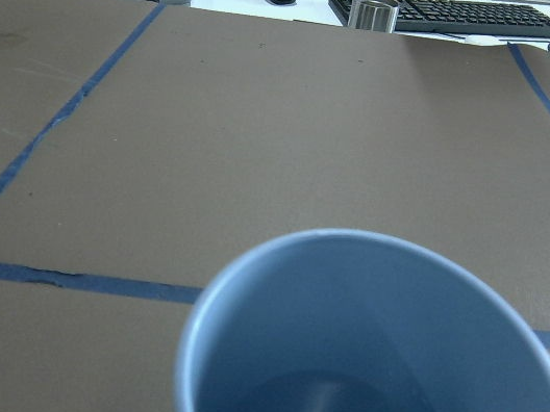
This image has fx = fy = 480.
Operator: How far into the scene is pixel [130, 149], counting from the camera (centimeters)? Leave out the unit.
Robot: 32.7
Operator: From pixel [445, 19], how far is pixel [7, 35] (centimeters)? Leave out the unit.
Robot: 71.5
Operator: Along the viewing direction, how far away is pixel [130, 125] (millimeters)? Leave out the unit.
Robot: 349
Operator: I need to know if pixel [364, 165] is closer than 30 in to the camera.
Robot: Yes.
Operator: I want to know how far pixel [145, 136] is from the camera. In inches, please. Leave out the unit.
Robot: 13.4
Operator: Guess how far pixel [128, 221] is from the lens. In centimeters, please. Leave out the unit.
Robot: 27.5
